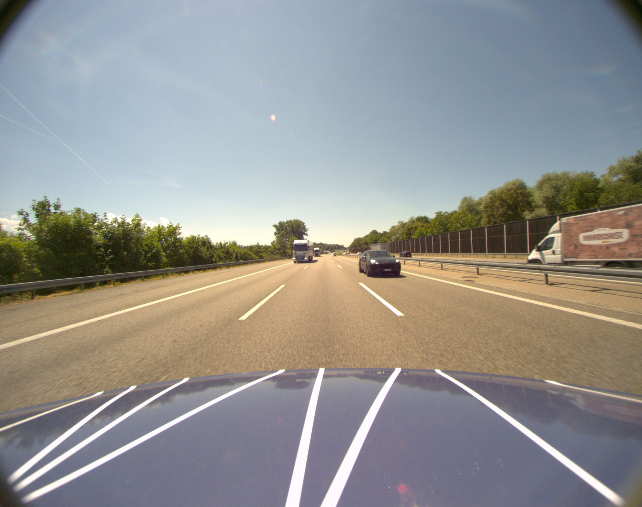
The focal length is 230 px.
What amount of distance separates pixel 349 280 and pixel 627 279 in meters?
9.77

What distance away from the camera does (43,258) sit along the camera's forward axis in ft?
39.9

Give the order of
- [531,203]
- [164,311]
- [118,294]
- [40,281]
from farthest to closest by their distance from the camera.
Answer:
[531,203] > [40,281] > [118,294] > [164,311]

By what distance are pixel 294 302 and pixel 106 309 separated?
636 cm

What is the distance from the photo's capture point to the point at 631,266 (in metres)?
8.86

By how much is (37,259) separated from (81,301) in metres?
6.99

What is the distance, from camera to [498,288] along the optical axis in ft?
30.1

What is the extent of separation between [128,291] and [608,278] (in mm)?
19162

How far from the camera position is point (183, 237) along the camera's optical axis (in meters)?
27.2

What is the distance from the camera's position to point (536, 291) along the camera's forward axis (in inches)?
327

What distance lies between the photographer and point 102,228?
673 inches

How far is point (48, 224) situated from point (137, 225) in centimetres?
598

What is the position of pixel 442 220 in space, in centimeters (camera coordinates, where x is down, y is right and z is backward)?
(-909, 3079, -5751)

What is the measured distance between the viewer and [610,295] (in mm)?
7181

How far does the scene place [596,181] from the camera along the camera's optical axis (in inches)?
1005

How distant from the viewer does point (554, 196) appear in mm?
38636

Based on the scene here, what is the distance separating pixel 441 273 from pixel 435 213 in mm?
49748

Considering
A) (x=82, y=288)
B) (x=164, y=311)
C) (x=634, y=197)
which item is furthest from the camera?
(x=634, y=197)

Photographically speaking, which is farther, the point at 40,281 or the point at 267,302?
the point at 40,281

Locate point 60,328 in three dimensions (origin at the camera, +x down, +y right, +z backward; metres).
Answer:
(1.80, -6.52, -5.61)

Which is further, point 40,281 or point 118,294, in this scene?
point 40,281

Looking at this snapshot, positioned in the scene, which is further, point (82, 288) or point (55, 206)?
point (55, 206)

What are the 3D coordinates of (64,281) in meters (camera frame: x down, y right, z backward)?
(1.47, -14.68, -12.83)
